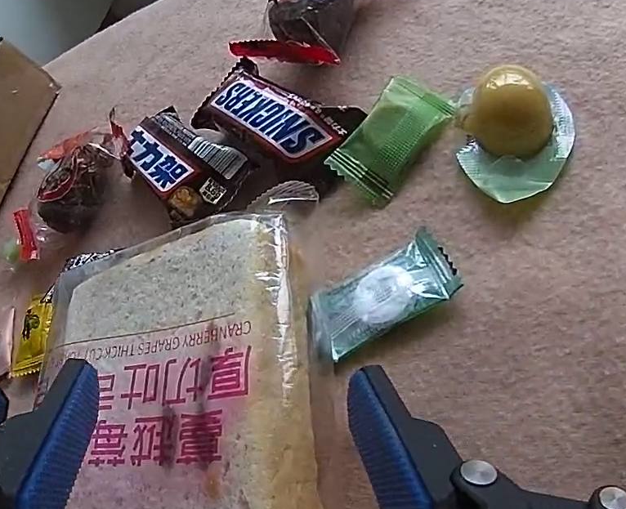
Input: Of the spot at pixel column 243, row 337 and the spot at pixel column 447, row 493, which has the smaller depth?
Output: The spot at pixel column 447, row 493 is closer to the camera.
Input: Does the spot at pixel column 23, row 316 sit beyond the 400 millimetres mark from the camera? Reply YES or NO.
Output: NO.
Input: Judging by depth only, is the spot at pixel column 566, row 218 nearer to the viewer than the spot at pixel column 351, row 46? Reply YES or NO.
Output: YES.
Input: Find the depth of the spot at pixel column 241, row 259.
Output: It's roughly 136 millimetres from the lens.
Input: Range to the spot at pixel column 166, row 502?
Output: Roughly 105 millimetres from the viewpoint.
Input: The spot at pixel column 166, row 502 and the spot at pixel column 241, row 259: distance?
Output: About 67 millimetres apart.
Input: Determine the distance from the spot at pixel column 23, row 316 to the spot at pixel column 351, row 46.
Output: About 209 millimetres apart.
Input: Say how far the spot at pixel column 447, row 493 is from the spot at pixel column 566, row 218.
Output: About 90 millimetres.
